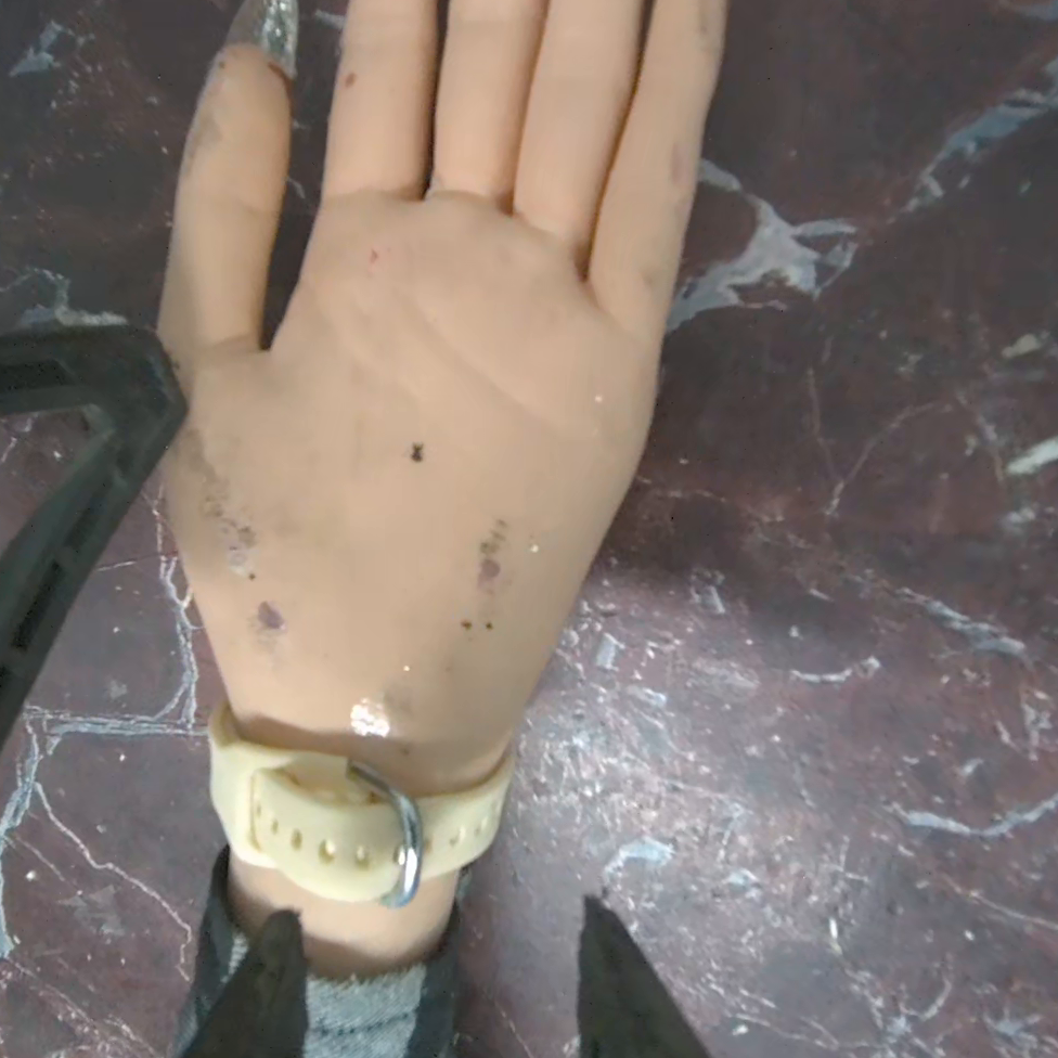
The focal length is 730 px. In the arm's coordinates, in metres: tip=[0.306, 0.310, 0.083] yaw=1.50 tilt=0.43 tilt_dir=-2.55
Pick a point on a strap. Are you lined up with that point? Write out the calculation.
Strap: at (306, 814)
Spot straight below the gripper: (493, 817)
Gap right in the image ~ -0.028 m
Gap up in the image ~ 0.003 m
Image right, in the arm's axes = (cos(yaw), sin(yaw)) = (cos(1.50), sin(1.50)) = (0.071, 0.997)
Image up, in the arm's axes = (-sin(yaw), cos(yaw)) = (-0.997, 0.071)
Move = gap right * image right + gap up * image up = -0.028 * (0.071, 0.997) + 0.003 * (-0.997, 0.071) = (-0.005, -0.028) m
Target = tip + move = (0.306, 0.310) + (-0.005, -0.028) = (0.301, 0.282) m
Length of the move = sqrt((-0.005)**2 + (-0.028)**2) = 0.028 m
Lined up (within 0.02 m)? 0.028 >= 0.02, so no
